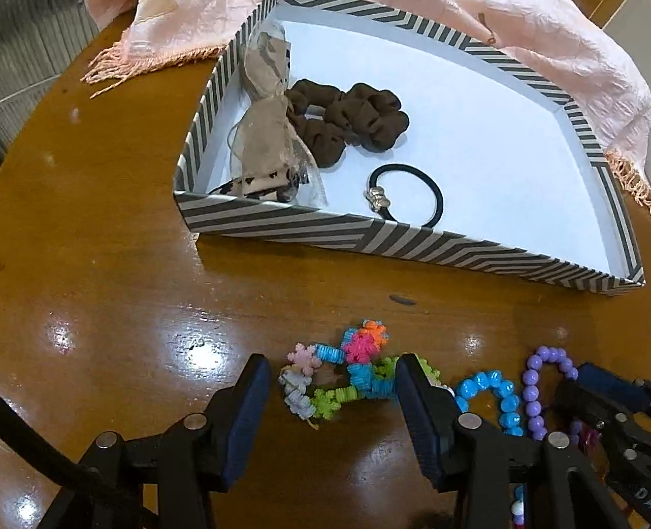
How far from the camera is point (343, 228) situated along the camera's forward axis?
0.123m

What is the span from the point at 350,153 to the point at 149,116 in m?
0.136

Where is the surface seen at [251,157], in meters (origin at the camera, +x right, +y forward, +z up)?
(-0.030, 0.119, 0.044)

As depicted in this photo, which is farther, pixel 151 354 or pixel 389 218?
pixel 389 218

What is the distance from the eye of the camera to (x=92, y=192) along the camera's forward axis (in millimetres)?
141

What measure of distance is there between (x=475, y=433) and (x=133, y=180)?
192mm

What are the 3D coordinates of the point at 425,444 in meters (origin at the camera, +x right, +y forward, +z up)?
(0.028, 0.074, -0.051)

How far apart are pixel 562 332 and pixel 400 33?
0.911 feet

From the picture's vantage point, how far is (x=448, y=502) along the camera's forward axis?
0.367ft

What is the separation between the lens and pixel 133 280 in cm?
12.9

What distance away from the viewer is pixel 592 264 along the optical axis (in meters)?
0.189

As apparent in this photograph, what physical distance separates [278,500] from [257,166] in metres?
0.140

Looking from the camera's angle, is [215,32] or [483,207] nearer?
[483,207]

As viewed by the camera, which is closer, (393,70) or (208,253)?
(208,253)

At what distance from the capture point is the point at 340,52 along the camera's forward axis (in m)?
0.209

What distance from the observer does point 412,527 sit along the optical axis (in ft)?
0.347

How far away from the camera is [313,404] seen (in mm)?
116

